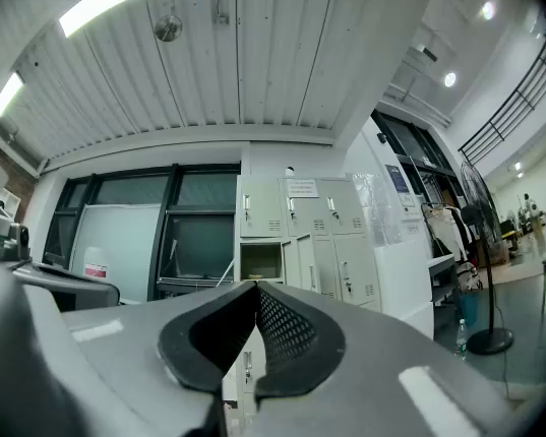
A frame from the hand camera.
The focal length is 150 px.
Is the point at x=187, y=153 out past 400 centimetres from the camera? nope
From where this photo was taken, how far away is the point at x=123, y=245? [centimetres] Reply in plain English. Seen from the camera, the point at x=123, y=245 lies at a depth of 138.2 centimetres.
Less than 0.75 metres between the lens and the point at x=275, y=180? nope
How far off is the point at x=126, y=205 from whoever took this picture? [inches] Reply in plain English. Along the camera's viewing axis, the point at x=126, y=205 is 61.4 inches out.
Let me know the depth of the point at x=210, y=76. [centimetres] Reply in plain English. The point at x=210, y=76 sits 111.2 centimetres from the camera.
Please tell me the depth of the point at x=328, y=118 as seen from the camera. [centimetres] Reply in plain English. In this image, the depth of the point at x=328, y=118 is roughly 172.4 centimetres.
